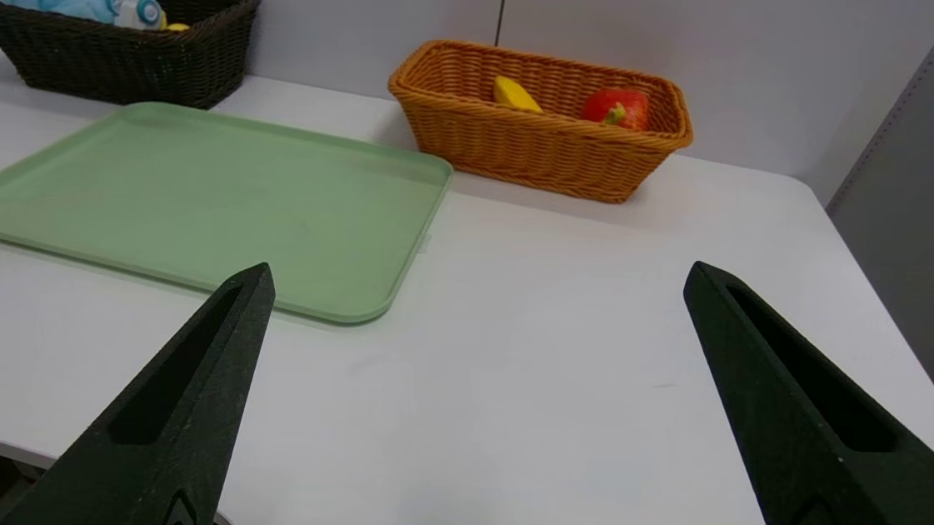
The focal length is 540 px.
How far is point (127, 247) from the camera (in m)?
0.429
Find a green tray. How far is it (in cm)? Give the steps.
Position in the image: (202, 205)
Opposite edges: (11, 165), (419, 246)
Span in the image = sqrt((419 - 11)^2 + (246 - 165)^2) = 416 px
Actual span ≈ 38.2 cm
Distance = focal length * actual span / span in the image = 540 * 38.2 / 416 = 49.6 cm
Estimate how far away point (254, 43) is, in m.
0.709
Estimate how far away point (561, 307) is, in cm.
42.1
